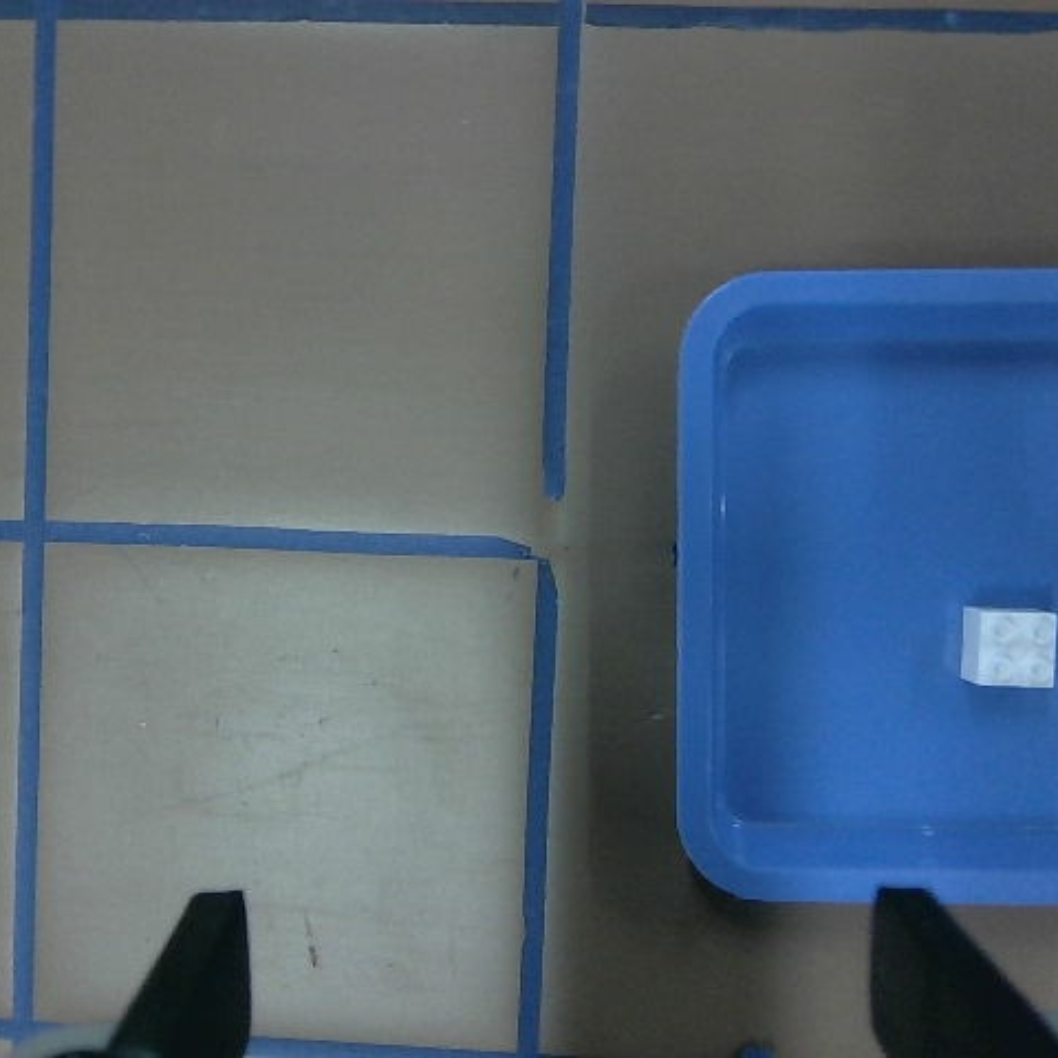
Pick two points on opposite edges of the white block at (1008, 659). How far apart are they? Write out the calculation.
Physical span ≈ 3.2 cm
Edge pixels: (1007, 686), (1010, 612)
Apparent span = √((1010 - 1007)² + (686 - 612)²) = 74 px
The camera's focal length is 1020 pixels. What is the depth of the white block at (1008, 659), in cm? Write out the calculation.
Depth = focal length · physical span / apparent span = 1020 · 3.2 / 74 = 44.1 cm
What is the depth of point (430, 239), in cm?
46.7
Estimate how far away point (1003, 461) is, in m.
0.453
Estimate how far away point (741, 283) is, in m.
0.428
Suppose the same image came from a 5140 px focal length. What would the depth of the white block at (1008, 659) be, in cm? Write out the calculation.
Depth = focal length · physical span / apparent span = 5140 · 3.2 / 74 = 222.3 cm
